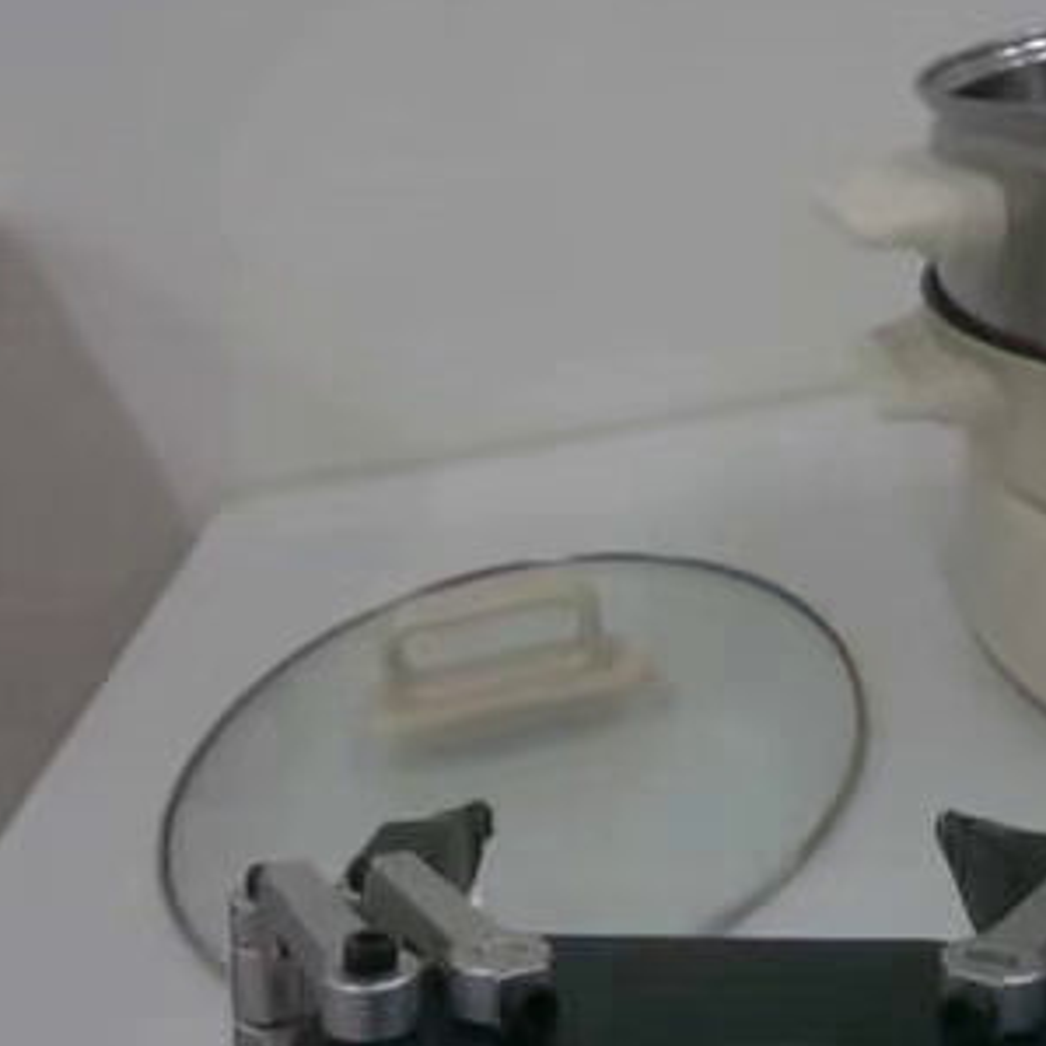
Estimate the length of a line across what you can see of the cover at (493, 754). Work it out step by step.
Actual span ≈ 28.1 cm
Opposite edges: (181, 776), (865, 728)
Span in pixels = sqrt((865 - 181)^2 + (776 - 728)^2) = 686 px
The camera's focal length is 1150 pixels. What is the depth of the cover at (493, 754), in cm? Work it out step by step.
Distance from the camera = focal length * actual span / span in pixels = 1150 * 28.1 / 686 = 47.1 cm
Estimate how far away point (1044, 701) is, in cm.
42.0
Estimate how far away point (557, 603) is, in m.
0.445
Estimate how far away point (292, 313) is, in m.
0.696
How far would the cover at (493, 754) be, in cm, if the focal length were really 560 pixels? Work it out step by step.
Distance from the camera = focal length * actual span / span in pixels = 560 * 28.1 / 686 = 22.9 cm
